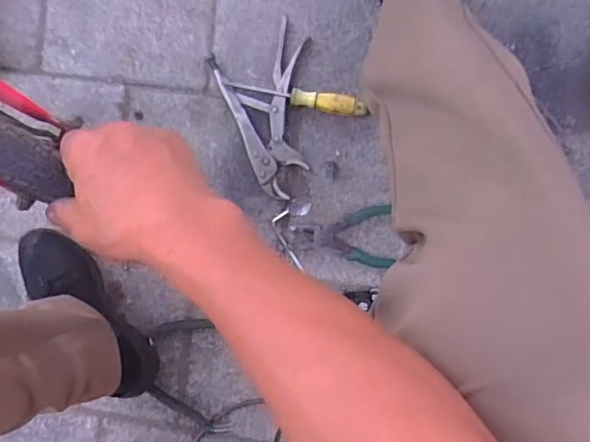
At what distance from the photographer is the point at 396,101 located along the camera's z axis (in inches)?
20.49

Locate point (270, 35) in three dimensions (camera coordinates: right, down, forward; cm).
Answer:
(-3.4, -25.2, 70.5)

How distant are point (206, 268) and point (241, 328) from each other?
0.040m

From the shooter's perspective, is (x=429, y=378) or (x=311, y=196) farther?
(x=311, y=196)

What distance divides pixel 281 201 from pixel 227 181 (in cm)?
8.1

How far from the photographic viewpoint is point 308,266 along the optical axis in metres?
0.739

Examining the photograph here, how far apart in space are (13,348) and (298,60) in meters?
0.501

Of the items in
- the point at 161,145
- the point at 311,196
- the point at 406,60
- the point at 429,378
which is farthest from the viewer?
the point at 311,196

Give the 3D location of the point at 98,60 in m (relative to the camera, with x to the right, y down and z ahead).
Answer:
(-0.282, -0.230, 0.745)

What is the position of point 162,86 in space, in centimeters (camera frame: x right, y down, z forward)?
(-18.8, -19.1, 73.7)

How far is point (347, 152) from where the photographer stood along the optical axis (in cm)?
71.4

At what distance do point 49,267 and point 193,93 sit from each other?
325mm

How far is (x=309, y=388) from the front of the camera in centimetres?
26.7

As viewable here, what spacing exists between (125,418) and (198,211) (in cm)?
60.4

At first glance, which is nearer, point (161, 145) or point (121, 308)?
point (161, 145)

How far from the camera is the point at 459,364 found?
28.5 centimetres

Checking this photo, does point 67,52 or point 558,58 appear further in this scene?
point 67,52

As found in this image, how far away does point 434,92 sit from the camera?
449 mm

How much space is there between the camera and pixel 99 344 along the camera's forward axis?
25.94 inches

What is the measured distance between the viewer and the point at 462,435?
0.243 metres

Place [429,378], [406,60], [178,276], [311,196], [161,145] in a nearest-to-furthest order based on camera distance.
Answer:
1. [429,378]
2. [178,276]
3. [161,145]
4. [406,60]
5. [311,196]

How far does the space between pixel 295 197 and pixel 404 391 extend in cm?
49.0

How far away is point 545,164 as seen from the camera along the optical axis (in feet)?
1.040
